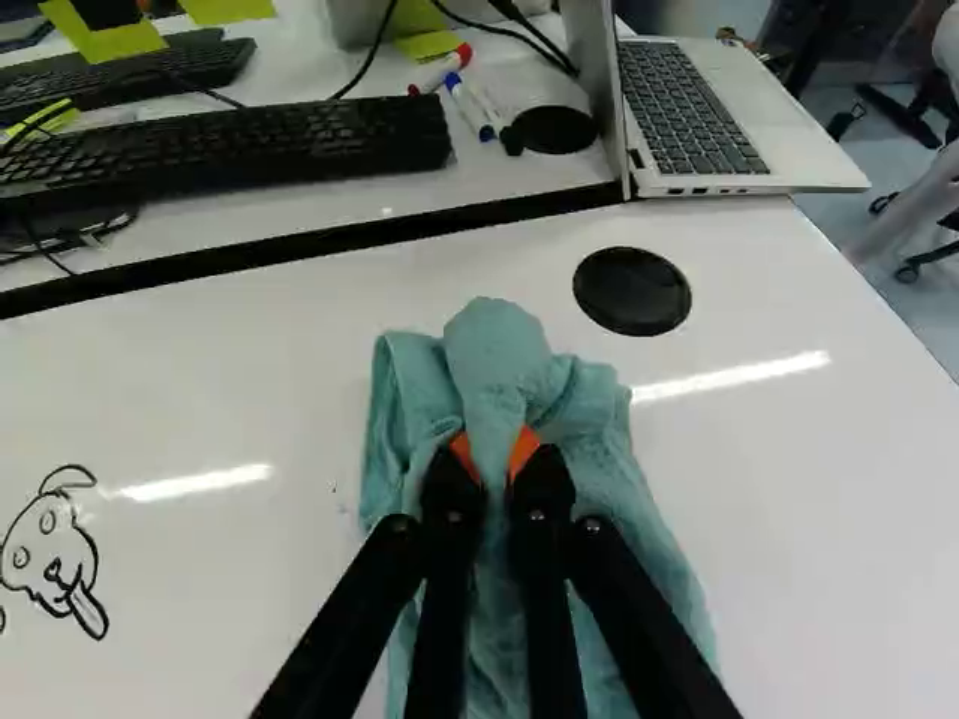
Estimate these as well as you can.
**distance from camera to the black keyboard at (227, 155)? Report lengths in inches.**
12.1 in.

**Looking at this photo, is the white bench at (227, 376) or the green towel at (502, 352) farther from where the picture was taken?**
The white bench.

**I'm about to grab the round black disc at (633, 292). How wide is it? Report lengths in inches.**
3.6 in.

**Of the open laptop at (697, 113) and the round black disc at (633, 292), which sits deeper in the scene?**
The open laptop.

